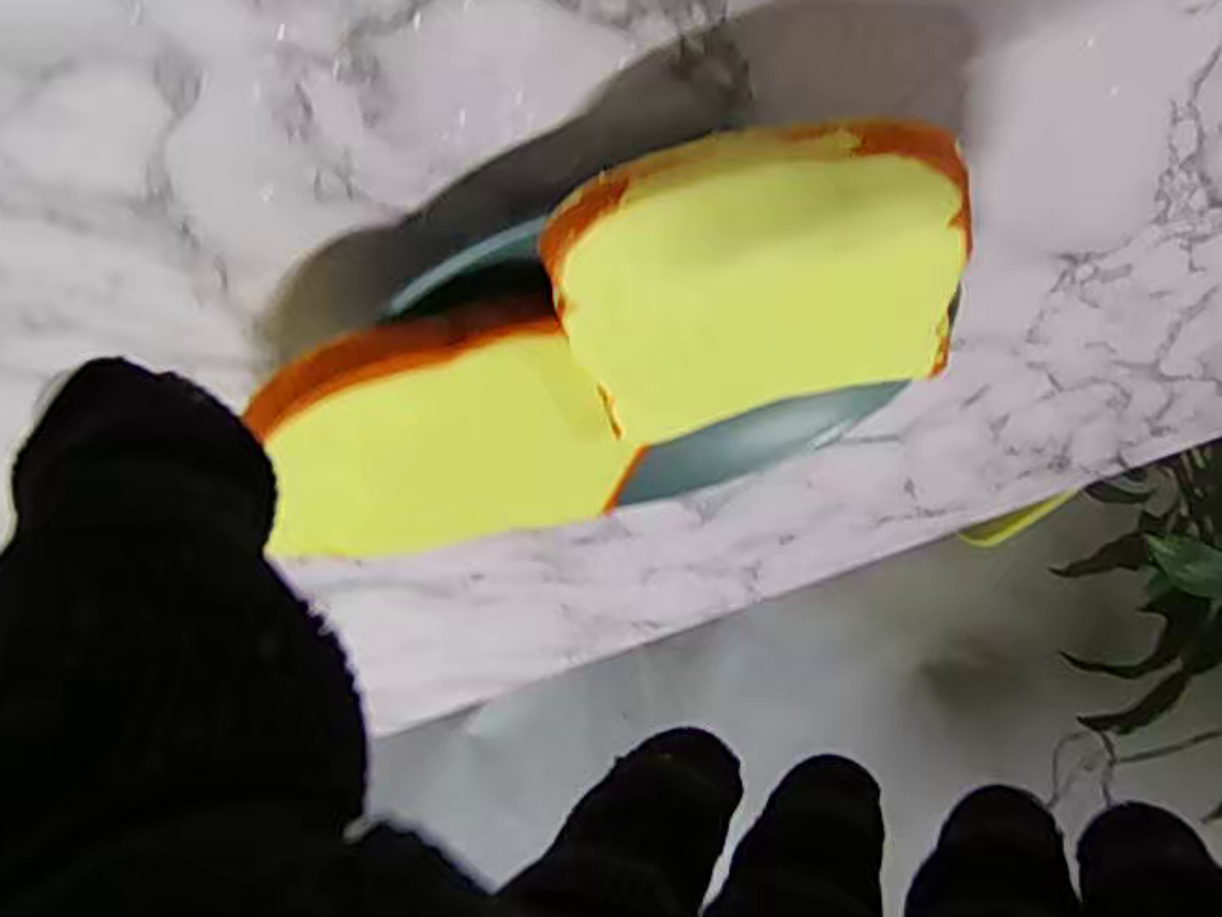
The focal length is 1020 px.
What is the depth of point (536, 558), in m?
0.455
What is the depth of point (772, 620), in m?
0.933
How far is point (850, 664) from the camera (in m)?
0.890
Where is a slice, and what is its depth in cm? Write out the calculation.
Location: (756, 259)
Edge pixels: (565, 319), (967, 221)
Span in pixels = √((967 - 565)² + (319 - 221)²) = 414 px
Physical span ≈ 9.6 cm
Depth = focal length × physical span / span in pixels = 1020 × 9.6 / 414 = 23.7 cm
